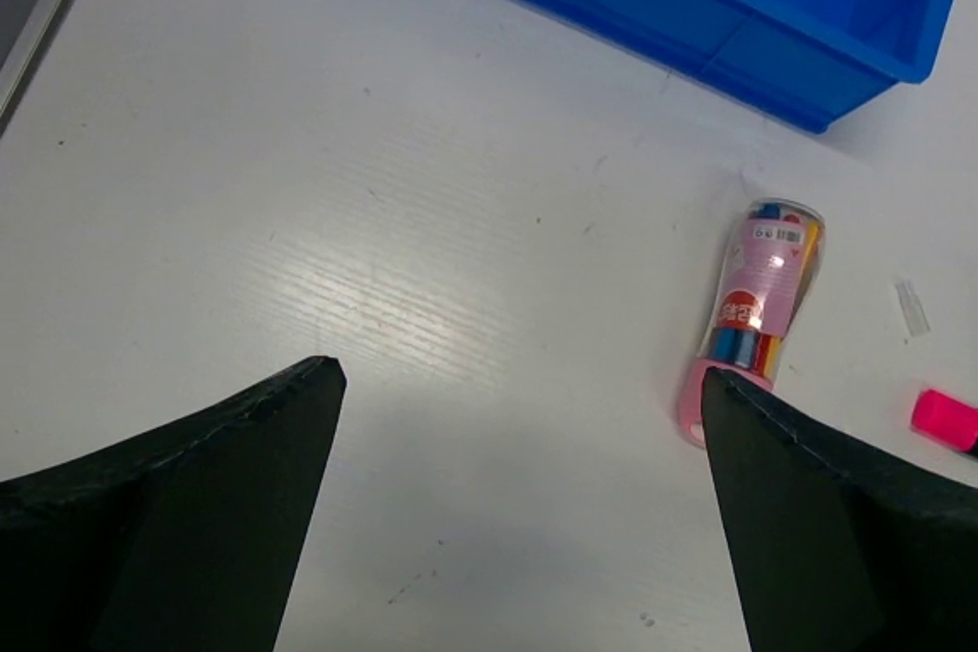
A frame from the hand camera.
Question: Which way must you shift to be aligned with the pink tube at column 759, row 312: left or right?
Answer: right

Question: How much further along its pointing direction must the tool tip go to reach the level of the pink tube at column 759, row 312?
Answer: 5.2 inches

